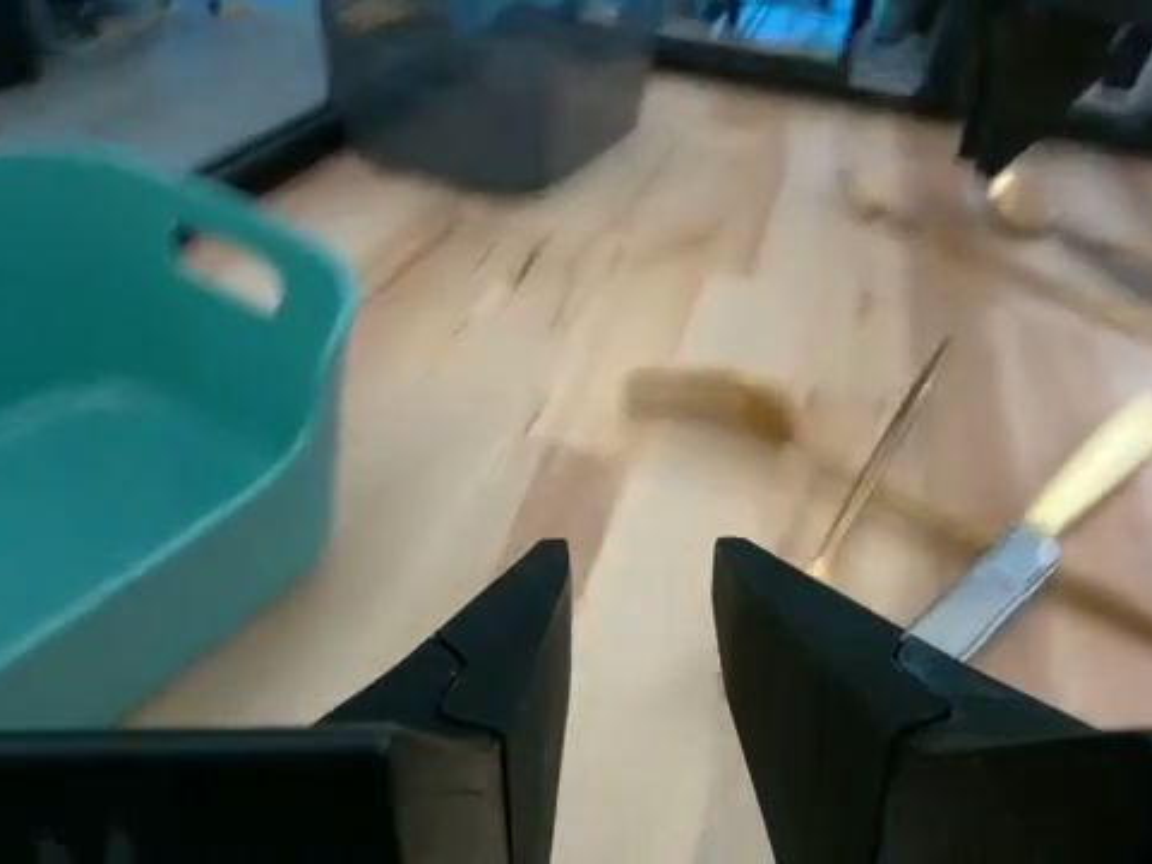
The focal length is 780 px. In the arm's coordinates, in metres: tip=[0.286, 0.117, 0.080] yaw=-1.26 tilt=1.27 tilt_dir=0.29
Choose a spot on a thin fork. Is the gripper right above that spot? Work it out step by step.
Thin fork: pixel (889, 445)
Where the gripper would land: (587, 860)
Gap right in the image ≈ 0.109 m
Gap up in the image ≈ 0.144 m
Image right, in the arm's axes = (cos(yaw), sin(yaw)) = (cos(-1.26), sin(-1.26)) = (0.306, -0.952)
Image up, in the arm's axes = (-sin(yaw), cos(yaw)) = (0.952, 0.306)
Move = gap right × image right + gap up × image up = 0.109 × (0.306, -0.952) + 0.144 × (0.952, 0.306) = (0.170, -0.060) m
Target = tip + move = (0.286, 0.117) + (0.170, -0.060) = (0.456, 0.057) m
Distance to move = √(0.170² + (-0.060)²) = 0.180 m
Lined up (within 0.02 m)? 0.180 ≥ 0.02, so no
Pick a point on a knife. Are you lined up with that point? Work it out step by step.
Knife: pixel (1045, 519)
Where the gripper would land: (587, 860)
Gap right in the image ≈ 0.140 m
Gap up in the image ≈ 0.098 m
Image right, in the arm's axes = (cos(yaw), sin(yaw)) = (cos(-1.26), sin(-1.26)) = (0.306, -0.952)
Image up, in the arm's axes = (-sin(yaw), cos(yaw)) = (0.952, 0.306)
Move = gap right × image right + gap up × image up = 0.140 × (0.306, -0.952) + 0.098 × (0.952, 0.306) = (0.136, -0.103) m
Target = tip + move = (0.286, 0.117) + (0.136, -0.103) = (0.422, 0.014) m
Distance to move = √(0.136² + (-0.103)²) = 0.171 m
Lined up (within 0.02 m)? 0.171 ≥ 0.02, so no
